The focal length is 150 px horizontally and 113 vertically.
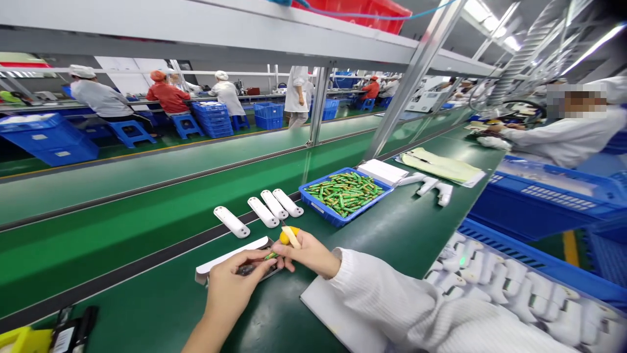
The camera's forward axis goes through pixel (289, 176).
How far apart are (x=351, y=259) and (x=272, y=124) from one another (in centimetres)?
342.5

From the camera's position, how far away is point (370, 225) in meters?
0.43

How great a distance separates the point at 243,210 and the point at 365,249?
342 mm

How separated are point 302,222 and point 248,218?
0.16 meters

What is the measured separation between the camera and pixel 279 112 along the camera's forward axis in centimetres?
316.7

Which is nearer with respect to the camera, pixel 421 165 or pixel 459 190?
pixel 459 190

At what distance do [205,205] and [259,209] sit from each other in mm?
162

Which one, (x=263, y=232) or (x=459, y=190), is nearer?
(x=263, y=232)

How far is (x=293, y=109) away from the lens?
2.44m

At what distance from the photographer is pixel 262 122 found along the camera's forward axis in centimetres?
319.3

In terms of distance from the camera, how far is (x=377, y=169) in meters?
0.53

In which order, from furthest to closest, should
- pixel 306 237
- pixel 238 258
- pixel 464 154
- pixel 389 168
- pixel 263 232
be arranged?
pixel 464 154 > pixel 389 168 > pixel 263 232 > pixel 306 237 > pixel 238 258

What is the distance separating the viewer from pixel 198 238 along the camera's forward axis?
392 mm

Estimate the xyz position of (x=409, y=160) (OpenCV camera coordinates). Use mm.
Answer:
(585, -106, 747)

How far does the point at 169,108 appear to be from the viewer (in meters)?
2.41

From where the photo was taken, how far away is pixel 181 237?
0.40 m

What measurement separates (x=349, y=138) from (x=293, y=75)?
1.87 meters

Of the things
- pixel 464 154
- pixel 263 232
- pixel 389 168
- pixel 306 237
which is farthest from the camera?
pixel 464 154

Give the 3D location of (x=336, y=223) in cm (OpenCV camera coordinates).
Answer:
(12.6, 16.5, 41.2)

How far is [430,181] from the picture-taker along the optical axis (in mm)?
572

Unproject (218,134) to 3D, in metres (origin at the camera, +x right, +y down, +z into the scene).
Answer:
(-1.319, -1.057, 2.859)

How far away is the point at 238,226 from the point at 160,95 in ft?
9.94

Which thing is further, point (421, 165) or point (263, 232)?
point (421, 165)
